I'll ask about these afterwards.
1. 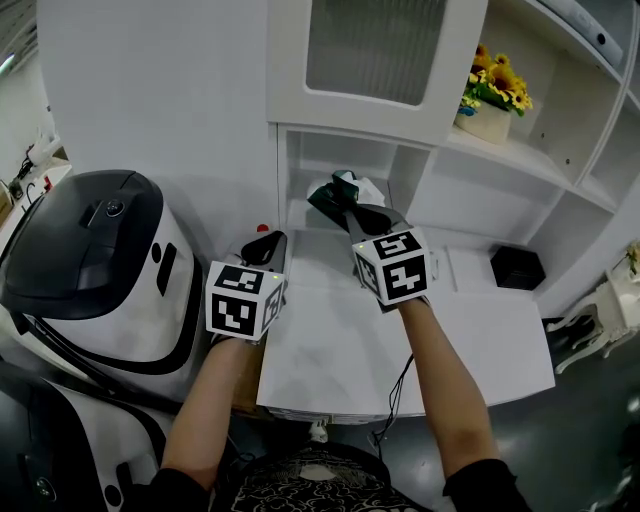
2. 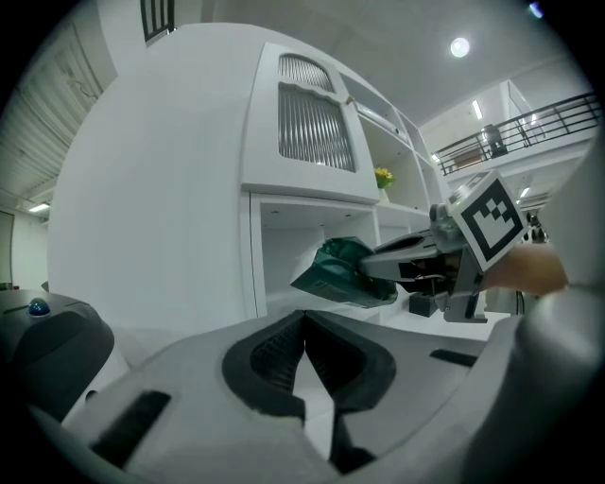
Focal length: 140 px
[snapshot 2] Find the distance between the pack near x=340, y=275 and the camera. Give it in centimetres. Approx. 17.4 cm.
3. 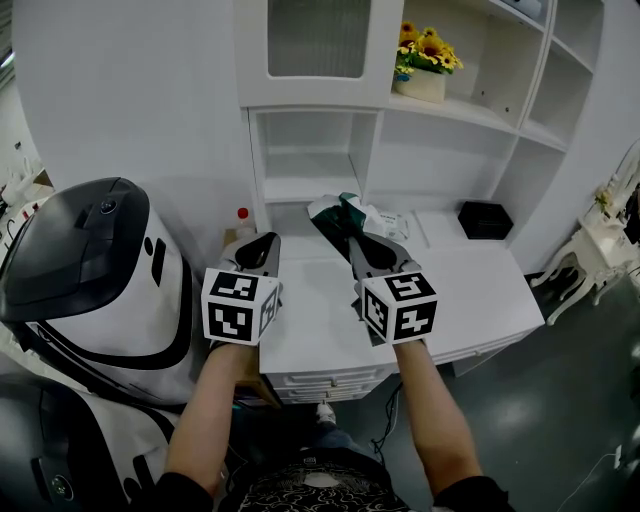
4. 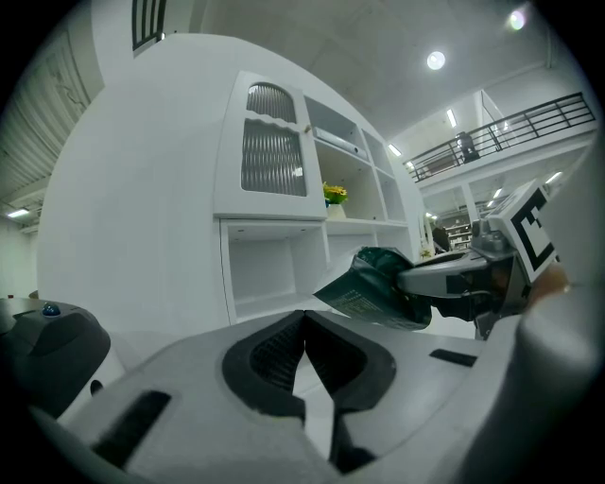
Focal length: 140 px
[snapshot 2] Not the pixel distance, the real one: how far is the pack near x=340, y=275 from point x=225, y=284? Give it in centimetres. Approx. 16.4 cm.
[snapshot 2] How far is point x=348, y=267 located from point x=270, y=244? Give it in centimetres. Approx. 31.0 cm.
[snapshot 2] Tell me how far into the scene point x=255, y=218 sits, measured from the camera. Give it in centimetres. Approx. 20.8 cm.
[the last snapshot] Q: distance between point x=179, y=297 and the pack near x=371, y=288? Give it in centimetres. Approx. 33.8 cm.
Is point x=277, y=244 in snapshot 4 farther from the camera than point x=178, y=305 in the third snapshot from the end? Yes.
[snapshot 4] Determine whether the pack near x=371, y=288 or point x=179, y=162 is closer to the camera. The pack near x=371, y=288.
